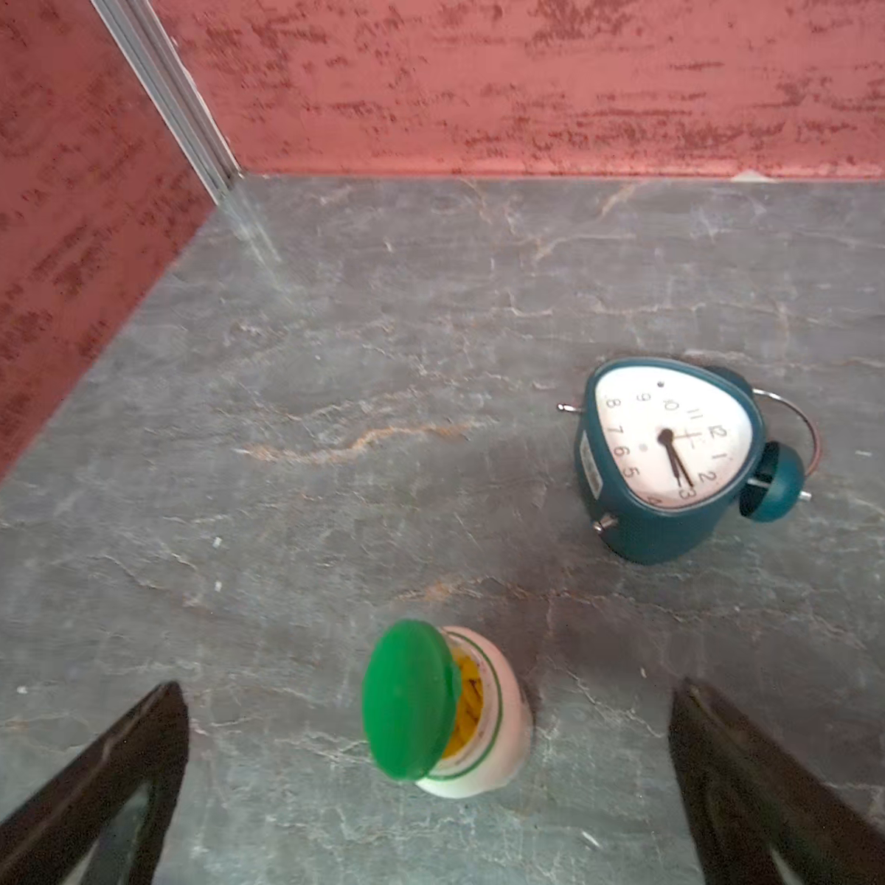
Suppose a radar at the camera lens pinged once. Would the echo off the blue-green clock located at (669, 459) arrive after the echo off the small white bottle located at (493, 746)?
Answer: yes
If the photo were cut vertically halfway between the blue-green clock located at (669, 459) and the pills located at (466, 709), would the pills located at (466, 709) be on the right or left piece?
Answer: left
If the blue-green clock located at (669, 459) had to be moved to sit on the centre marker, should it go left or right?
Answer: left
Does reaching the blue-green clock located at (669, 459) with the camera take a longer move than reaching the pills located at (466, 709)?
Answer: yes
